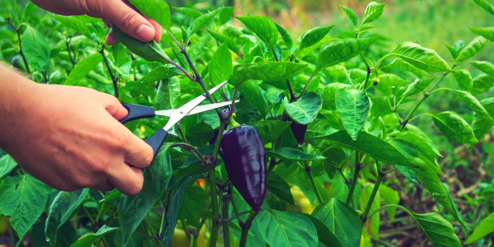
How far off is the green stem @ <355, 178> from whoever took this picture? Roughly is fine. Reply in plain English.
The camera depth at the green stem @ <355, 178> is 33 inches.

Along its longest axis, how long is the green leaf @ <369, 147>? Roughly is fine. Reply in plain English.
The object referred to as the green leaf @ <369, 147> is roughly 5 inches long.

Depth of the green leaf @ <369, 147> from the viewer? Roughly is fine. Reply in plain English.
The range from the camera to the green leaf @ <369, 147> is 29 inches.

